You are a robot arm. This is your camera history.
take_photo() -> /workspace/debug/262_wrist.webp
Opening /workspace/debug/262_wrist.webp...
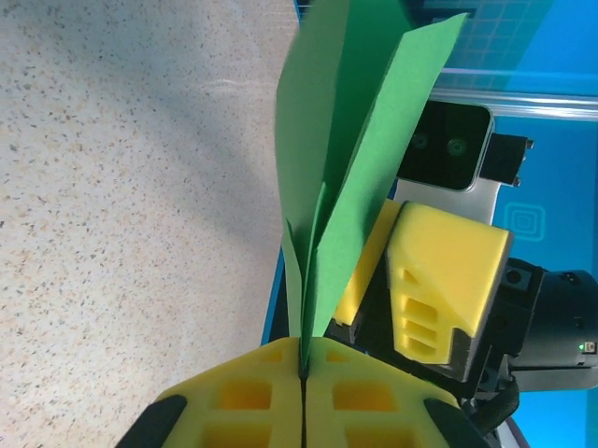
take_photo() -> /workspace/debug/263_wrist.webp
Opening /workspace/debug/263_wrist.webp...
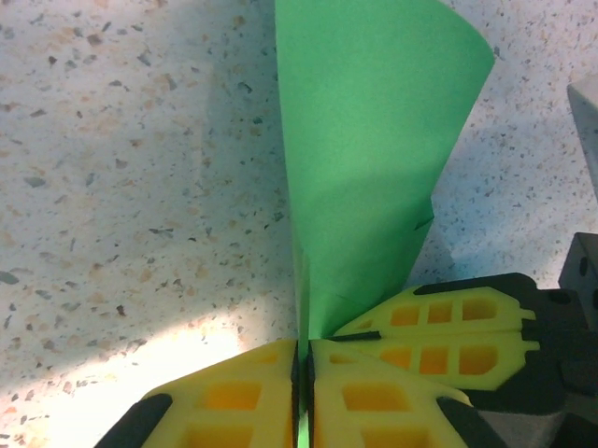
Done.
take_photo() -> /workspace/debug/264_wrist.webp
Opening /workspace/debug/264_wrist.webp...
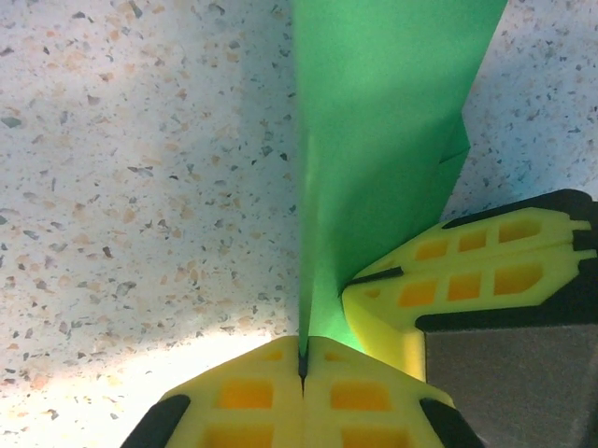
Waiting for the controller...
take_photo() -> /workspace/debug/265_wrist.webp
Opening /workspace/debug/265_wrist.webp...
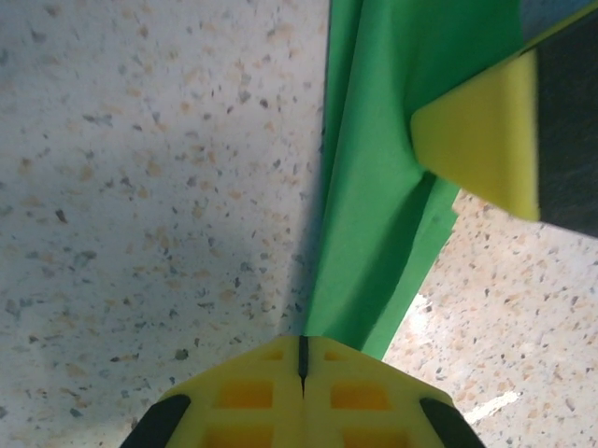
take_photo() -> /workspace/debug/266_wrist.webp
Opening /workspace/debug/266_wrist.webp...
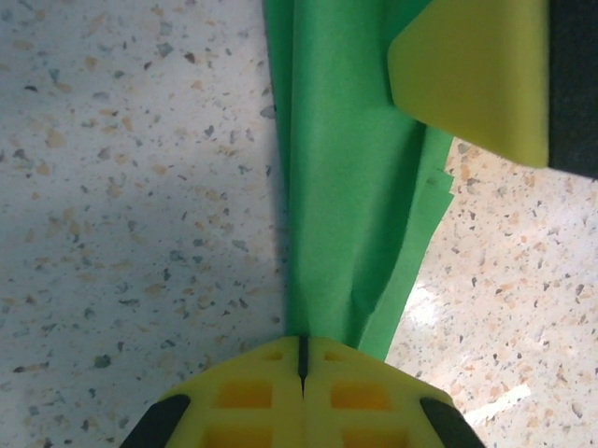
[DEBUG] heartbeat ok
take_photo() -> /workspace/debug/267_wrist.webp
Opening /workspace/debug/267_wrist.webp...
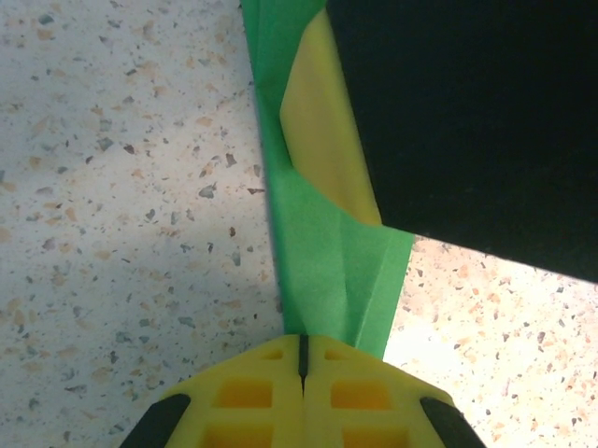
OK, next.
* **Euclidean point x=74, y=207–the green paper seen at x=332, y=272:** 6.5 centimetres
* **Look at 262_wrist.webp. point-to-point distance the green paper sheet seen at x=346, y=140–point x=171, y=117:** 29.1 centimetres
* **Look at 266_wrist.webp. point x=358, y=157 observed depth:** 9.2 centimetres
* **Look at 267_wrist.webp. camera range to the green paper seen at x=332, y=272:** 9.7 centimetres
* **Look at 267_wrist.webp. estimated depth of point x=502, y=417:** 10.7 centimetres
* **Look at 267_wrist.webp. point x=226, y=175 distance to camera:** 9.3 centimetres
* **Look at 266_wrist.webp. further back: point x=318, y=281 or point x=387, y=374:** point x=318, y=281
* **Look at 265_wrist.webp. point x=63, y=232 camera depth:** 9.2 centimetres
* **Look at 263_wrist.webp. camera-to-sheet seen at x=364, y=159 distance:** 12.3 centimetres
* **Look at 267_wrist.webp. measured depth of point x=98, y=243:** 8.6 centimetres
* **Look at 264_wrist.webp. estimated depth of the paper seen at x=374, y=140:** 11.0 centimetres
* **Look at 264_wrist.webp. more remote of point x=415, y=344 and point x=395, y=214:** point x=395, y=214
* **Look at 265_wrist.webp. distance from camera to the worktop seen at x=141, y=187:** 9.5 centimetres
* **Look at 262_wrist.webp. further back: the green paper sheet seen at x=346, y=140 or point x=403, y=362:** point x=403, y=362
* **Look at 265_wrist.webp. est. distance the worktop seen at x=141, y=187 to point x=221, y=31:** 4.6 centimetres
